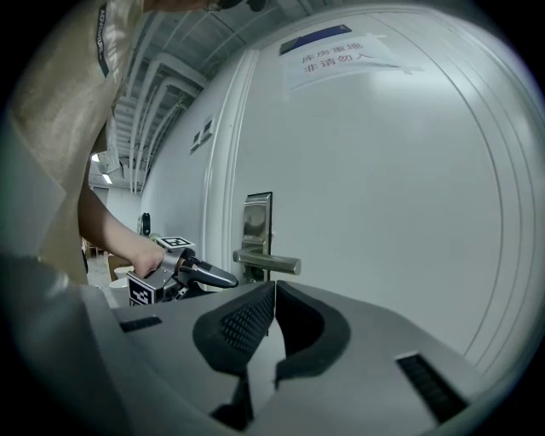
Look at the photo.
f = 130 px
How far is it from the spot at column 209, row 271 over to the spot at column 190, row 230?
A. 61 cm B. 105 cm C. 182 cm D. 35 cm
D.
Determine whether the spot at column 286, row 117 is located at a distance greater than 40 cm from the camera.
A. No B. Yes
A.
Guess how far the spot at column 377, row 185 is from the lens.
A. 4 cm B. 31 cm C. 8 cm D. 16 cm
D.
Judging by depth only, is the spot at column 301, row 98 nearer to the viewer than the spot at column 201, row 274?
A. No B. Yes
A.
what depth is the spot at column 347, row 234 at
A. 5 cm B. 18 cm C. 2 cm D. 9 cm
B.
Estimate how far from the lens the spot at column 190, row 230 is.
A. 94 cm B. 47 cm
B.
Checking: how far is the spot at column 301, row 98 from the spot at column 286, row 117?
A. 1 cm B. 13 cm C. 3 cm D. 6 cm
D.
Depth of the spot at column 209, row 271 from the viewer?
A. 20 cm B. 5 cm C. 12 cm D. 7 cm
A.
